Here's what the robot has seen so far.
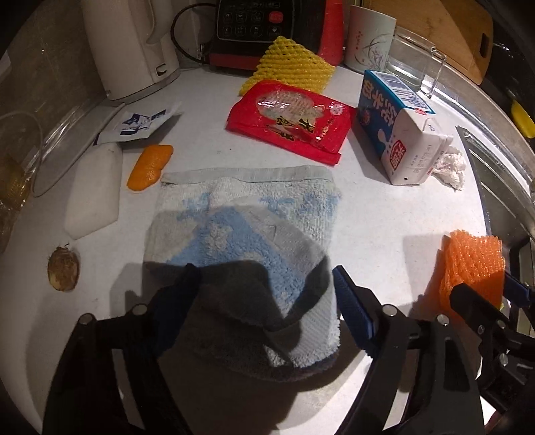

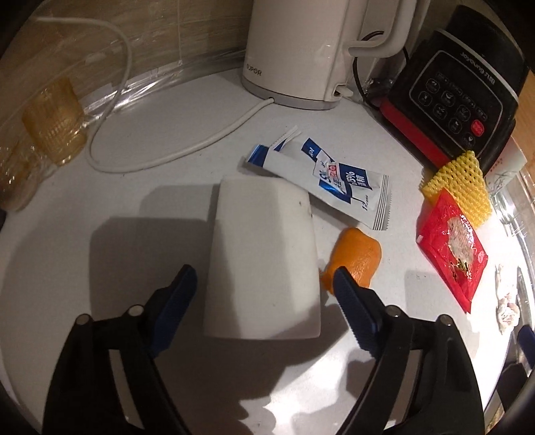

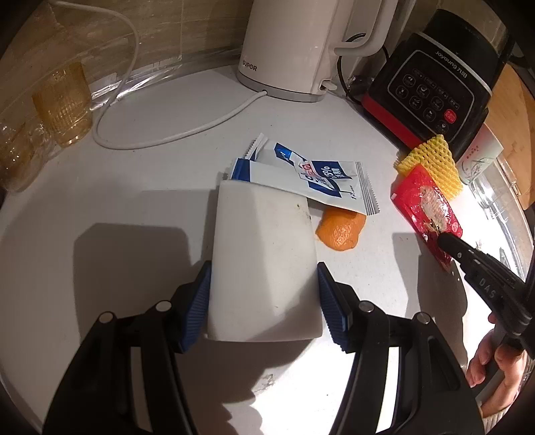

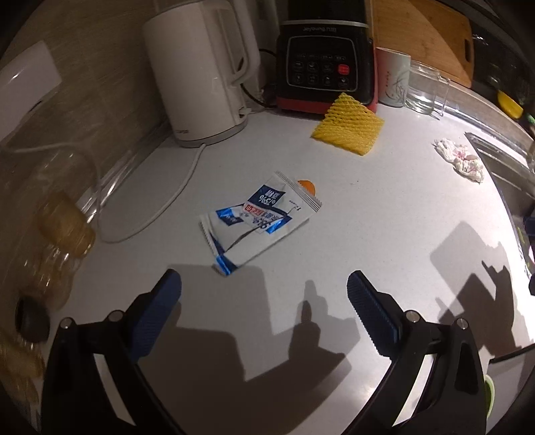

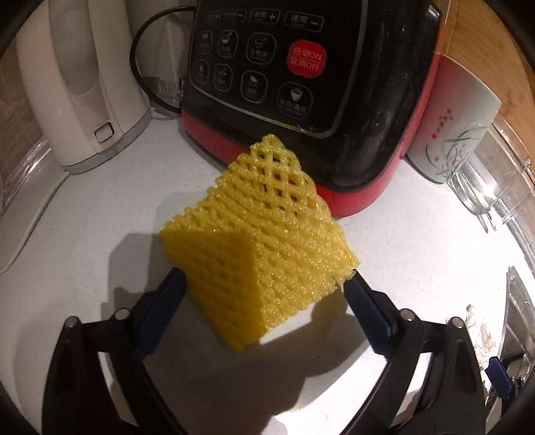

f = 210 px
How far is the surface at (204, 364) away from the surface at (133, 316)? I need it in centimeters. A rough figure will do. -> The straight-line distance between the surface at (204, 364) and the surface at (133, 316) is 5 cm.
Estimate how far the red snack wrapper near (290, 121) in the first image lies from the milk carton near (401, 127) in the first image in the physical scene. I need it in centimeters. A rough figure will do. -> As the crow flies, the milk carton near (401, 127) in the first image to the red snack wrapper near (290, 121) in the first image is 10 cm.
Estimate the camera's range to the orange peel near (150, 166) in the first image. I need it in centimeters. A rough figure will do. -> Measured from the camera, the orange peel near (150, 166) in the first image is 16 cm away.
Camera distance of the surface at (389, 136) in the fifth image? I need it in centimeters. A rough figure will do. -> The range from the camera to the surface at (389, 136) in the fifth image is 8 cm.
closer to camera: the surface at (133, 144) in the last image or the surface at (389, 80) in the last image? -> When the surface at (133, 144) in the last image and the surface at (389, 80) in the last image are compared by distance to the camera, the closer is the surface at (389, 80) in the last image.
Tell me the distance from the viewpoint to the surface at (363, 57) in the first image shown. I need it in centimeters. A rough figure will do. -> The surface at (363, 57) in the first image shown appears at a camera distance of 25 cm.
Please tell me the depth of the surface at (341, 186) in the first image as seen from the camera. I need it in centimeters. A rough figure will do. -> Looking through the camera, the surface at (341, 186) in the first image is about 15 cm away.
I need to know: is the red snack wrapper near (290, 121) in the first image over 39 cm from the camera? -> no
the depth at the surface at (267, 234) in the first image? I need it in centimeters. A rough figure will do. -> The distance between the lens and the surface at (267, 234) in the first image is 11 cm.
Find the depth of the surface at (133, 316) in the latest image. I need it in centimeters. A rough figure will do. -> Relative to the camera, the surface at (133, 316) in the latest image sits at a depth of 6 cm.
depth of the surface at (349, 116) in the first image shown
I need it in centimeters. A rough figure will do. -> The camera sees the surface at (349, 116) in the first image shown at a depth of 18 cm.
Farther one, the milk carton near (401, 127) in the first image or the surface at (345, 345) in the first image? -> Of the milk carton near (401, 127) in the first image and the surface at (345, 345) in the first image, the one sitting further away is the milk carton near (401, 127) in the first image.
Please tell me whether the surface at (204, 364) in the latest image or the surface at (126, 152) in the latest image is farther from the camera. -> From the camera's viewpoint, the farther of the surface at (204, 364) in the latest image and the surface at (126, 152) in the latest image is the surface at (126, 152) in the latest image.
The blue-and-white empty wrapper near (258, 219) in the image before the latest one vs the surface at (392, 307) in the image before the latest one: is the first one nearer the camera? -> no
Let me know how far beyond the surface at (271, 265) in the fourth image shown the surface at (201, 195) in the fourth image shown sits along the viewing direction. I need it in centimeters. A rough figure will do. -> The camera's distance to the surface at (201, 195) in the fourth image shown is greater than its distance to the surface at (271, 265) in the fourth image shown by 7 cm.
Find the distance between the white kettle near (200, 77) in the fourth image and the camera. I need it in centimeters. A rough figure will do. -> From where the picture was taken, the white kettle near (200, 77) in the fourth image is about 24 cm away.
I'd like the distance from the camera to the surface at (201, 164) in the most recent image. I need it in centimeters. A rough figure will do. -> The estimated depth of the surface at (201, 164) in the most recent image from the camera is 17 cm.
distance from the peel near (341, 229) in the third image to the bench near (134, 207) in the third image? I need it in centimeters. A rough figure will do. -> The distance separating the peel near (341, 229) in the third image and the bench near (134, 207) in the third image is roughly 16 cm.
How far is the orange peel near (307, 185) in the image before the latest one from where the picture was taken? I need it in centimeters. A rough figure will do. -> The camera is separated from the orange peel near (307, 185) in the image before the latest one by 23 cm.
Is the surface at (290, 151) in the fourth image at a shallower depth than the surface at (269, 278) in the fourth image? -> no
